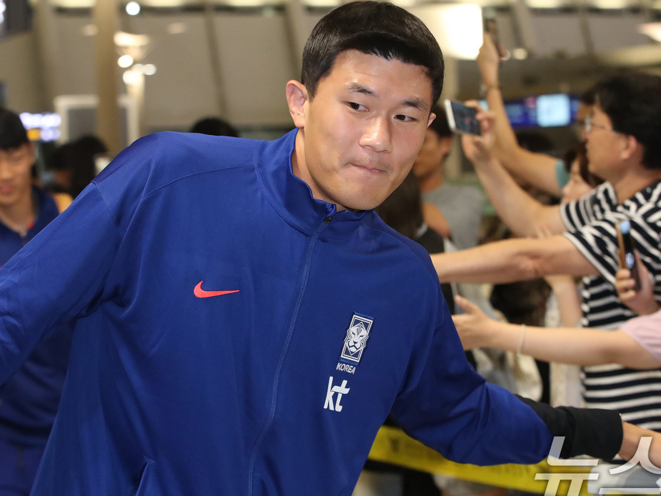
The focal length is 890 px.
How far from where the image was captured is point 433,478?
3594 millimetres

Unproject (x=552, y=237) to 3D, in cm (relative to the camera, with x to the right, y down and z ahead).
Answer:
(77, -4, 307)

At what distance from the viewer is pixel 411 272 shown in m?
1.83

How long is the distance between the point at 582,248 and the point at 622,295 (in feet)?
0.78

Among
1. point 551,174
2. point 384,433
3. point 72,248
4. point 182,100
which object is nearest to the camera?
point 72,248

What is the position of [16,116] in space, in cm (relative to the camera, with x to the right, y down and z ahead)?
(-123, -51, 347)

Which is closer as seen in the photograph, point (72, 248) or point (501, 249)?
point (72, 248)

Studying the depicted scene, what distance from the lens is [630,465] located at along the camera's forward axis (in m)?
2.32

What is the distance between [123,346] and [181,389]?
0.14 m

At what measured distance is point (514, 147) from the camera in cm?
447

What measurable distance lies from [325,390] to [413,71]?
63 centimetres

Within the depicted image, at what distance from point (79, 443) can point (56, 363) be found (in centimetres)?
165

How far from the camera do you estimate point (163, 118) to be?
63.9 ft

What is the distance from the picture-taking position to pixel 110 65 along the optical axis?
10908 mm

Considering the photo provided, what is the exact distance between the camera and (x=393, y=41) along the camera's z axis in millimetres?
1592

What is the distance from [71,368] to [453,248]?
2232mm

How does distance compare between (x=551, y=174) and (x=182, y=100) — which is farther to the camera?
(x=182, y=100)

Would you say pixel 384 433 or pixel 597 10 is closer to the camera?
pixel 384 433

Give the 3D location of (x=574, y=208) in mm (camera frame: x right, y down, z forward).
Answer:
(1015, -162, 3677)

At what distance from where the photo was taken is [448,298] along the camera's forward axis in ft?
11.0

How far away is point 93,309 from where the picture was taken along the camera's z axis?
168 centimetres

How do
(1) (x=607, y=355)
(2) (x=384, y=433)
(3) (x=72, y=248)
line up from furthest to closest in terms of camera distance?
1. (2) (x=384, y=433)
2. (1) (x=607, y=355)
3. (3) (x=72, y=248)

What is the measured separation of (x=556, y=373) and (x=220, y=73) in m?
17.3
